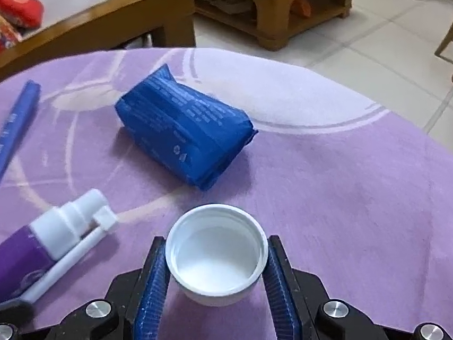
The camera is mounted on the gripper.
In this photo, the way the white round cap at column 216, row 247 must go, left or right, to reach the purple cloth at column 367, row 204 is right.
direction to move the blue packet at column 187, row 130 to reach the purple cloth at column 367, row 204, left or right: right
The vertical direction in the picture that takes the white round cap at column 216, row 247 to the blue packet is up.
